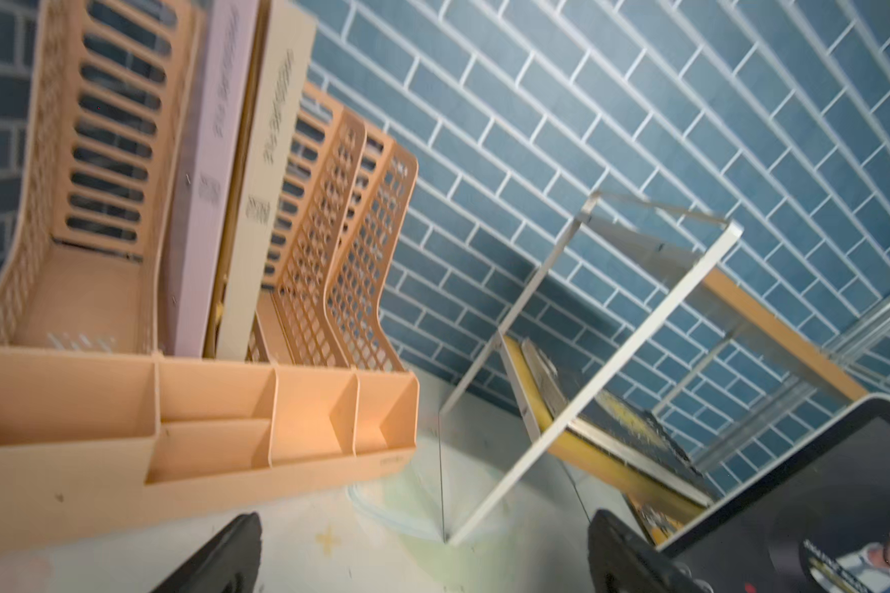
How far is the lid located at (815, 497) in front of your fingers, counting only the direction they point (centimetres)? 10.0
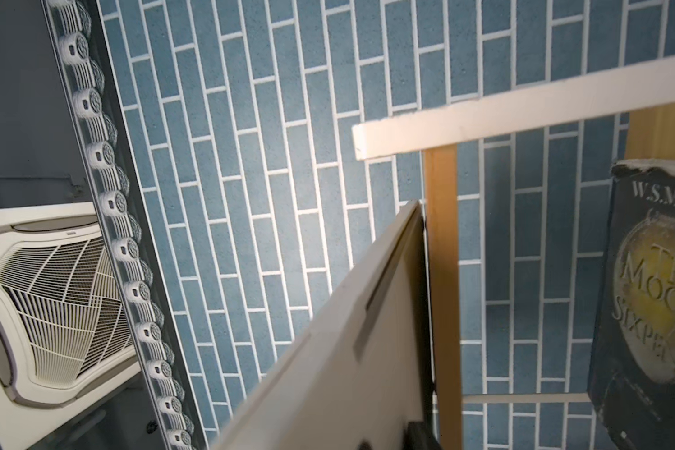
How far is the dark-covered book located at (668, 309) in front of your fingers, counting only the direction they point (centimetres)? 10.6
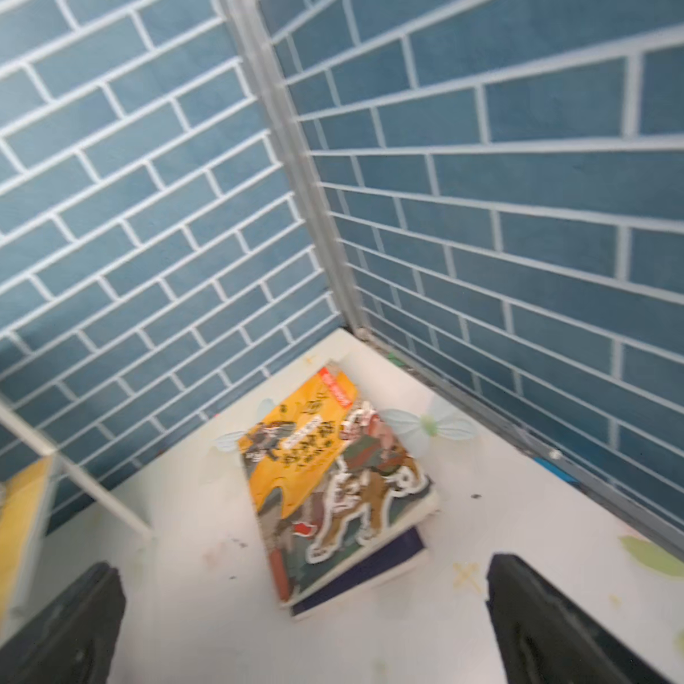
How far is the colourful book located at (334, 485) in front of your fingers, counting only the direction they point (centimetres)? 24.2
